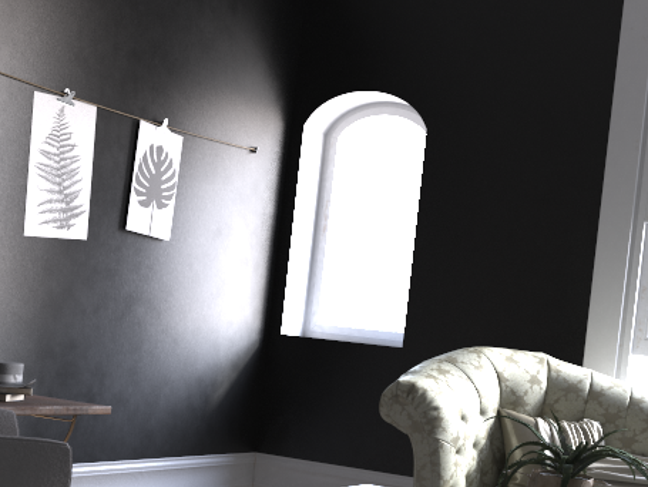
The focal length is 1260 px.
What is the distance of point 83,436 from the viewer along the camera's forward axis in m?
6.29

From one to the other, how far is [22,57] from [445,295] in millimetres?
2879

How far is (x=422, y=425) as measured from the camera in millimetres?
5608

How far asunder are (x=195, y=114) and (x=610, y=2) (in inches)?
94.3

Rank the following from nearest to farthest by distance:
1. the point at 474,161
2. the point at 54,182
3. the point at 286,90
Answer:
the point at 54,182
the point at 474,161
the point at 286,90

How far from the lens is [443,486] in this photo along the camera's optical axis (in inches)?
219

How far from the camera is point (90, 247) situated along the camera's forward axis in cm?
626

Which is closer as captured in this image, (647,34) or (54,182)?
(54,182)

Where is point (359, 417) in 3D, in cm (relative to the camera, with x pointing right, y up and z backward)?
(21, -105, -757)

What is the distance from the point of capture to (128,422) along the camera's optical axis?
663 cm

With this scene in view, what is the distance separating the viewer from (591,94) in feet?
23.5

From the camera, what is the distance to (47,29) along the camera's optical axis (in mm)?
5897

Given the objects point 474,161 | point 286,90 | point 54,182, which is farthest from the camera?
point 286,90

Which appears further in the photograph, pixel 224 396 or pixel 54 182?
pixel 224 396

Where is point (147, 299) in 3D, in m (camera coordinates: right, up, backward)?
(-0.94, -0.30, -6.72)

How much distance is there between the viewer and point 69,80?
6054mm

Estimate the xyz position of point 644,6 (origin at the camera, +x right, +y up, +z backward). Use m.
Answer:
(1.73, 1.27, -6.95)

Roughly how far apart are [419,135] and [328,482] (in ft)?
7.31

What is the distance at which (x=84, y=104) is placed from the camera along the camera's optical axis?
20.2 ft

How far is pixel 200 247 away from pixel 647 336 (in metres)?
2.52

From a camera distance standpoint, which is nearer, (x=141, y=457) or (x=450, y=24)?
(x=141, y=457)

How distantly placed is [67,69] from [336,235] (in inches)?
102

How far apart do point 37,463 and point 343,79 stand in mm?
5438
